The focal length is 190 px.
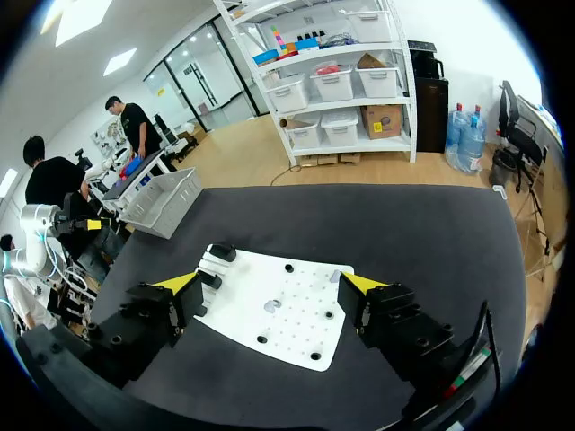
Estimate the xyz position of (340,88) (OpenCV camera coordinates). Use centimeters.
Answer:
(45.1, -86.0, 109.4)

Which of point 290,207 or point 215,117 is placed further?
point 215,117

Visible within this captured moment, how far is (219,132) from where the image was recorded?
3.67m

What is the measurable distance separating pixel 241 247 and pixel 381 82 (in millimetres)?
1333

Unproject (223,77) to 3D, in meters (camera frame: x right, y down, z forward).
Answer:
(-1.041, -2.593, 2.969)

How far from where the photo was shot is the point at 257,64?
1172mm

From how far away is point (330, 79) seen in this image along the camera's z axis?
1.05 metres

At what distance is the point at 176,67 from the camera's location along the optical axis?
2794 millimetres

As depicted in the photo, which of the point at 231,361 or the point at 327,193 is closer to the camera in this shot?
the point at 231,361

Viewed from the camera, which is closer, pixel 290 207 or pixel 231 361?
pixel 231 361

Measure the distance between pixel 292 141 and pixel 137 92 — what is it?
4114 mm

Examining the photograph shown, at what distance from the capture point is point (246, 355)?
0.717 feet

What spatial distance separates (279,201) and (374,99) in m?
1.22

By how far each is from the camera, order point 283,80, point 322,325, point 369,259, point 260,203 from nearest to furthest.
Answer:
point 322,325 → point 369,259 → point 260,203 → point 283,80

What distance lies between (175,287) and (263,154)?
227.7cm

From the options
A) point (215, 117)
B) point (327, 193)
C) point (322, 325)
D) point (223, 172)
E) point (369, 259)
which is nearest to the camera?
point (322, 325)

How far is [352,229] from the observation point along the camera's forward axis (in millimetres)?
304

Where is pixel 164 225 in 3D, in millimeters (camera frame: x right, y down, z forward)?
(-314, 46, 469)

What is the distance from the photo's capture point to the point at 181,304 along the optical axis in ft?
0.24

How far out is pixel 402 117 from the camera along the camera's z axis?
4.005 ft

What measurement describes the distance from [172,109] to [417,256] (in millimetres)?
5049

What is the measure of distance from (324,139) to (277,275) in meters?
1.58

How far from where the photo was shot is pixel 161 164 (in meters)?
1.55
